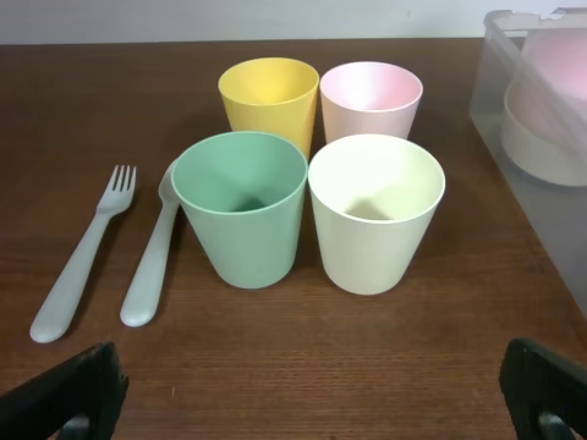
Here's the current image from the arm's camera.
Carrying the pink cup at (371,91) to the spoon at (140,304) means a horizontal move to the left in the frame.
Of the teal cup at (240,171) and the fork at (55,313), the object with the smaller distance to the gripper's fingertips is the teal cup.
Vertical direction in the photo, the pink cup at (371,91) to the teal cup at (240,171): down.
